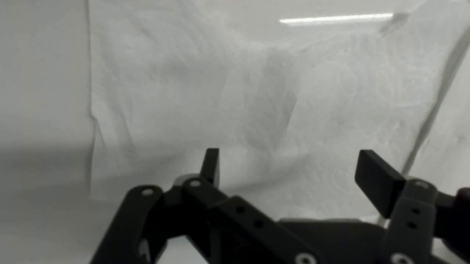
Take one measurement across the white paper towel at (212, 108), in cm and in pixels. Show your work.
Real size ≈ 22.9 cm
Edge pixels: (92, 108), (431, 108)
Apparent size = 431 − 92 = 339 px
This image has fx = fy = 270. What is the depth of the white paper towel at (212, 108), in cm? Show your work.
Depth = focal length × real size / apparent size = 270 × 22.9 / 339 = 18.2 cm
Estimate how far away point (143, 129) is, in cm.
18.2
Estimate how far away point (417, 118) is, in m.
0.19
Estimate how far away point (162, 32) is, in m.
0.16
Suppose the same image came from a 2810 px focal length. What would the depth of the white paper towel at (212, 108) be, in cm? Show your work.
Depth = focal length × real size / apparent size = 2810 × 22.9 / 339 = 189.8 cm
